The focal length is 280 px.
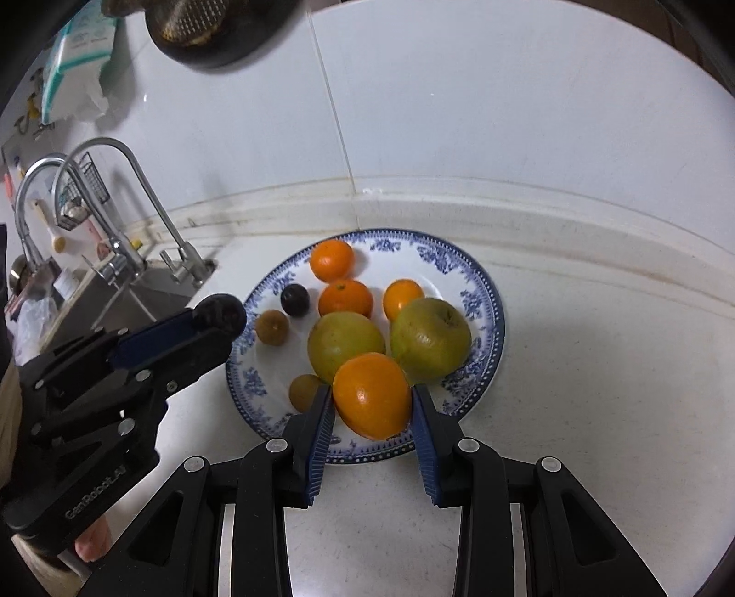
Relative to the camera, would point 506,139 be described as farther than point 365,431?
Yes

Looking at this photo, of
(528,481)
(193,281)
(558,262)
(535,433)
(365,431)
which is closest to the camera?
(528,481)

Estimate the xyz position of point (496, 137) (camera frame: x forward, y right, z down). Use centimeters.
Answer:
(18.8, 10.5, -15.0)

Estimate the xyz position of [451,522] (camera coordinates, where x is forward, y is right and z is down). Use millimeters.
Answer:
(120, 43, 114)

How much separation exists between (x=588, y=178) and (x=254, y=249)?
0.385m

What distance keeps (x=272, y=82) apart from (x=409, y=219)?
0.207 m

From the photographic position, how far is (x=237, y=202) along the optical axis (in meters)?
0.342

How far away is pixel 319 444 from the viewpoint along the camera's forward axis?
8.4cm

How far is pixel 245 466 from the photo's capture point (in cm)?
6.5

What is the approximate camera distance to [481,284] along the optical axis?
0.684 feet

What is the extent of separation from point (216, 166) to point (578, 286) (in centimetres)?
44.7

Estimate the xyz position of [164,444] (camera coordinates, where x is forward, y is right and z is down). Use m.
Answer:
(0.175, -0.179, 0.112)

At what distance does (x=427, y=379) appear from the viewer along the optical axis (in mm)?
162

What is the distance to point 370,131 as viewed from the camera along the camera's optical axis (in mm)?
223

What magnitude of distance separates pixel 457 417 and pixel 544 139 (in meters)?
0.228

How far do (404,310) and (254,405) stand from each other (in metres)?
0.121

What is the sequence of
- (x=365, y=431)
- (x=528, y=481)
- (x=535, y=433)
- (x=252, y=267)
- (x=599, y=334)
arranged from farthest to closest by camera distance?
(x=252, y=267), (x=599, y=334), (x=535, y=433), (x=365, y=431), (x=528, y=481)

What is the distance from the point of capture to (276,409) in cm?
17.6

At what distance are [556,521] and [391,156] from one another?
0.281 m

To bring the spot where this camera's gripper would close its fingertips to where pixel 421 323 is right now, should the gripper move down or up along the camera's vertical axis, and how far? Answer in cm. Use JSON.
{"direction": "up", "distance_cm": 3.2}

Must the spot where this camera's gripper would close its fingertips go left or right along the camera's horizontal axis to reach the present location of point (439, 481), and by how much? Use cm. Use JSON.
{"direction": "right", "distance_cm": 1.8}

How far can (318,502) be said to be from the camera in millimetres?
139

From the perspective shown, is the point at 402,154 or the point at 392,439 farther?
the point at 402,154

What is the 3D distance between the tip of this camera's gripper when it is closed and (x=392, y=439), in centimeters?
4.1

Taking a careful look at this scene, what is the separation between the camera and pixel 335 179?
0.279 m

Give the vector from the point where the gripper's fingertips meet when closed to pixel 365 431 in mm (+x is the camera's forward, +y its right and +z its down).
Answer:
(-21, -4, 11)

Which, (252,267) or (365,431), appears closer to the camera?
(365,431)
